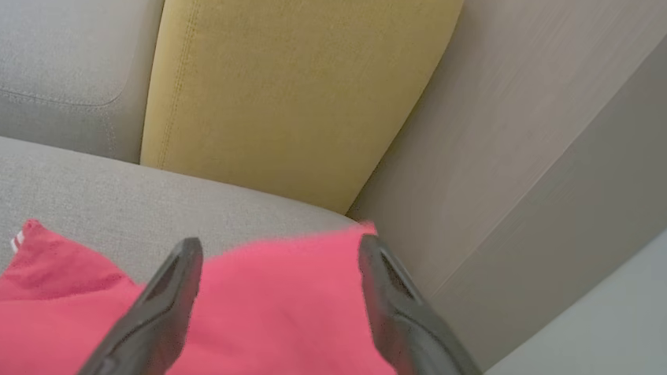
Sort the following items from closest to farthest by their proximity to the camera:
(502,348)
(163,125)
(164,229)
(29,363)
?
(29,363), (164,229), (163,125), (502,348)

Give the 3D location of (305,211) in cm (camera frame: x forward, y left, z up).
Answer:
(43.1, 3.2, -2.7)

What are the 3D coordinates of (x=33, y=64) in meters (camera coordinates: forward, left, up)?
(0.429, 0.363, 0.153)

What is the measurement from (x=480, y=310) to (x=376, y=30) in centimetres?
36.0

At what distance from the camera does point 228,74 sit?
1.345 feet

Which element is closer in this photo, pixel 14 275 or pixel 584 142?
pixel 14 275

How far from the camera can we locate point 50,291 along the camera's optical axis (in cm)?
16.8

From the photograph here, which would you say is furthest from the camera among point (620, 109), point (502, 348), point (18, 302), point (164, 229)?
point (502, 348)

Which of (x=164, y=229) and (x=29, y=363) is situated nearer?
(x=29, y=363)

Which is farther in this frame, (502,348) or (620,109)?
(502,348)

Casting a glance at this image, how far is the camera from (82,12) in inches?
23.35

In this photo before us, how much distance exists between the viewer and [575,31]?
15.31 inches

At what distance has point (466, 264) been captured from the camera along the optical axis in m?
0.440

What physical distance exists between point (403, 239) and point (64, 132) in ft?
1.466

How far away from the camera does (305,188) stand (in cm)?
53.2

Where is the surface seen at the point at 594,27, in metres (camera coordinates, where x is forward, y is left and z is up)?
(0.374, -0.224, 0.137)

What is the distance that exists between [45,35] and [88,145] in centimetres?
17.3

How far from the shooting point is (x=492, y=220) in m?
0.420

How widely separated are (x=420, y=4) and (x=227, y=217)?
296 mm

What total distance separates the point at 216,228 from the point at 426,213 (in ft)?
0.899

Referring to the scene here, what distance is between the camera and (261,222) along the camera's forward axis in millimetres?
362

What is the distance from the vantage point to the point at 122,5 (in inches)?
28.35

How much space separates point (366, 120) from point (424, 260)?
184mm
